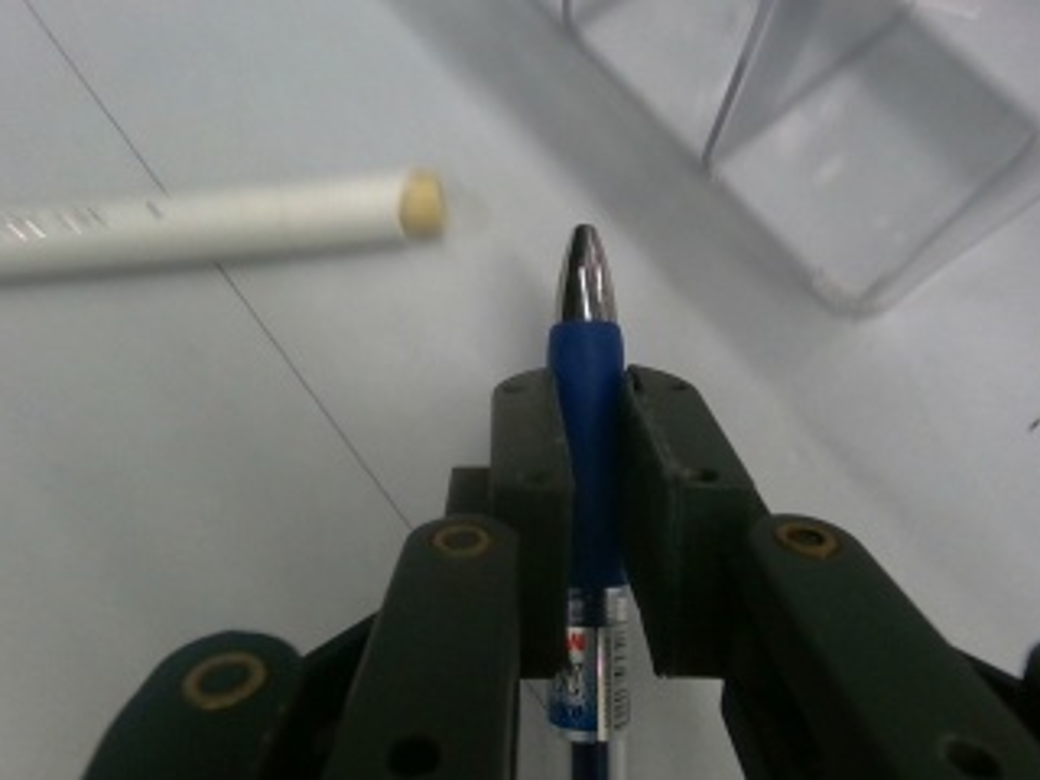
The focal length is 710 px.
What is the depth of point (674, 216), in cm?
13.6
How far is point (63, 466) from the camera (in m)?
0.128
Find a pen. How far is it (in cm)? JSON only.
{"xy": [589, 703], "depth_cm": 8.8}
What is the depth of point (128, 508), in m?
0.126
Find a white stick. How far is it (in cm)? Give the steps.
Position in the image: (355, 212)
Opposite edges: (137, 200), (142, 264)
Apparent span = √((142 - 137)² + (264 - 200)²) = 64 px
Real span ≈ 1.2 cm
Distance = focal length × real span / apparent span = 710 × 1.2 / 64 = 13.3 cm
